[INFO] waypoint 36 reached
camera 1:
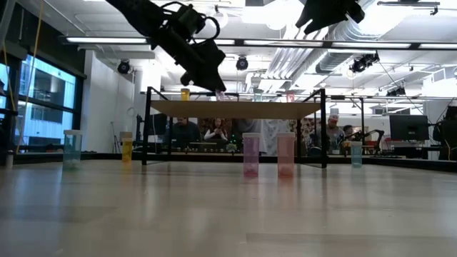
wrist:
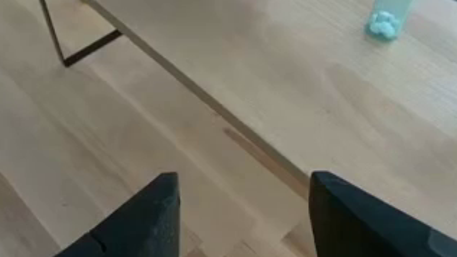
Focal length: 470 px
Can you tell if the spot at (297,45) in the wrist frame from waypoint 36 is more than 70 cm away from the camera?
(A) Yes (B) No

(B)

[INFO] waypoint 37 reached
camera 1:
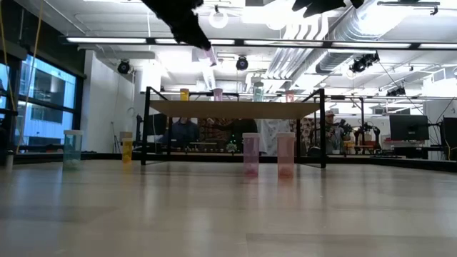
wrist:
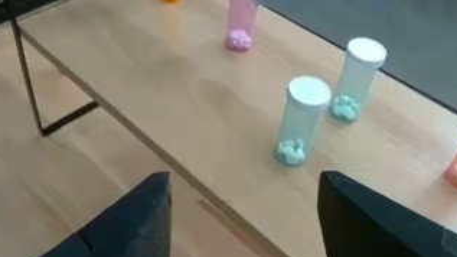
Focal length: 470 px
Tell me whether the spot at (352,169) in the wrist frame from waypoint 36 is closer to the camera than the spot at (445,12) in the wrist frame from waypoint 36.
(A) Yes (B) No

(A)

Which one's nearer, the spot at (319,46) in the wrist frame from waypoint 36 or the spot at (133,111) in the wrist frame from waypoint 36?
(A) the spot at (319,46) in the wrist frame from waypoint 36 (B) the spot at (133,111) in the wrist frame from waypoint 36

(A)

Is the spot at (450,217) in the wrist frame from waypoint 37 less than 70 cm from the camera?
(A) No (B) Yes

(B)

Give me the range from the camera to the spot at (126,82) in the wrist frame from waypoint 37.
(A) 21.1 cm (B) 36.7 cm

(B)

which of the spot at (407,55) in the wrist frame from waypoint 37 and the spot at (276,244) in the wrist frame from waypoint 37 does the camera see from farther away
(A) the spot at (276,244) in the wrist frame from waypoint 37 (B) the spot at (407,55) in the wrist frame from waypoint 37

(B)

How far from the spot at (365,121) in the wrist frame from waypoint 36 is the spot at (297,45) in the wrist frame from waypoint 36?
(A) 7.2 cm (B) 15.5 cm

(A)

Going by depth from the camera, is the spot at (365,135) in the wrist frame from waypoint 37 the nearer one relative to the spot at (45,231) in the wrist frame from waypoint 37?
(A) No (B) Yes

(B)

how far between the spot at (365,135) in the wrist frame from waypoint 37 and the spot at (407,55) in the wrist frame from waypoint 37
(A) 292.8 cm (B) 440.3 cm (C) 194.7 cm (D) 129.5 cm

(C)

